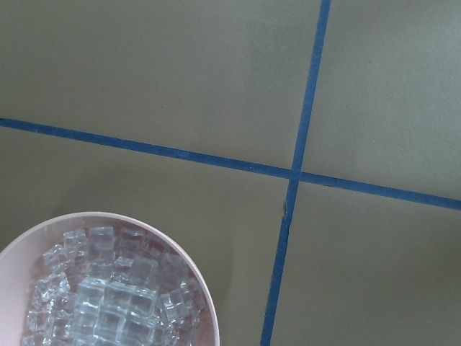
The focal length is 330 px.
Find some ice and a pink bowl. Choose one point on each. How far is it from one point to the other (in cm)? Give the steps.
Ice: pixel (109, 324), depth ~ 29.5 cm
Pink bowl: pixel (19, 272), depth ~ 29.5 cm
Difference in the image plane ~ 9.2 cm
Depth difference = 29.5 - 29.5 = 0.0 cm
Total distance = sqrt(difference in the image plane**2 + depth difference**2) = sqrt(9.2**2 + 0.0**2) = 9.2 cm
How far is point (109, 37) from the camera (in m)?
0.378
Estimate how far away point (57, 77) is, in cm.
37.7
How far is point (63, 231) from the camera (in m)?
0.298
